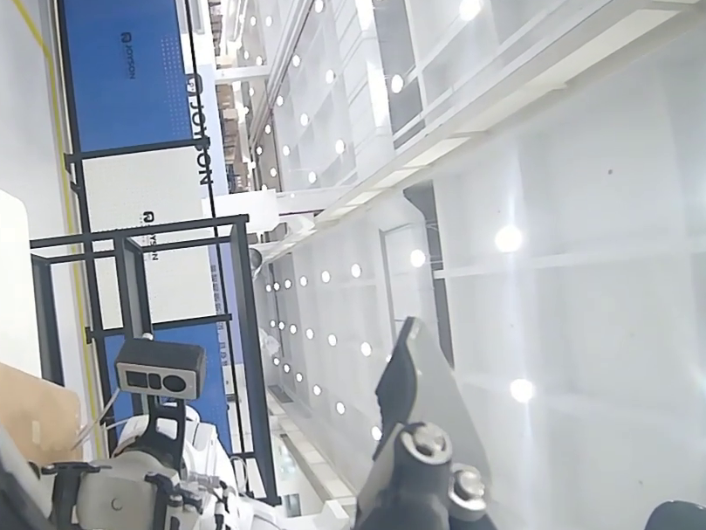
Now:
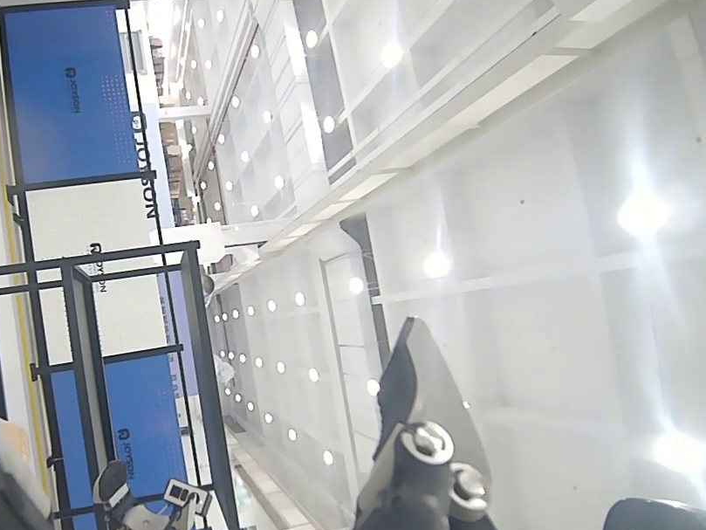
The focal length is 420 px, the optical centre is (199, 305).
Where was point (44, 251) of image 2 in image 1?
[99, 221]
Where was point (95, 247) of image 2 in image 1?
[148, 216]
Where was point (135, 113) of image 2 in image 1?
[190, 75]
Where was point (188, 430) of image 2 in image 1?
[234, 398]
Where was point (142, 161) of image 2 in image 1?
[197, 126]
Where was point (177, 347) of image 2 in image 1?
[226, 316]
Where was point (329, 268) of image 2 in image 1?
[389, 239]
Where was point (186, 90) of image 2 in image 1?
[244, 49]
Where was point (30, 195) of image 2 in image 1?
[87, 163]
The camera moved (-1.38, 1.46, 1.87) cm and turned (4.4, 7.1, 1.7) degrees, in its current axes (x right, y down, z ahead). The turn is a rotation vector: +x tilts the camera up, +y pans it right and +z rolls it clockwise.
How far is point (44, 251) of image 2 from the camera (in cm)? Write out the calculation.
In image 1: (99, 221)
Lens distortion: small
With the camera's turn undone = (99, 221) rotated by (-4.4, -7.1, -1.7) degrees = (42, 255)
Disparity in y = 255 - 251 = 4 px, too small to triangulate
Depth ≈ 318.2 cm
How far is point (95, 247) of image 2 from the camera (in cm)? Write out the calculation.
In image 1: (148, 216)
Lens distortion: small
With the camera's turn undone = (148, 216) rotated by (-4.4, -7.1, -1.7) degrees = (93, 250)
Disparity in y = 250 - 247 = 3 px, too small to triangulate
Depth ≈ 325.1 cm
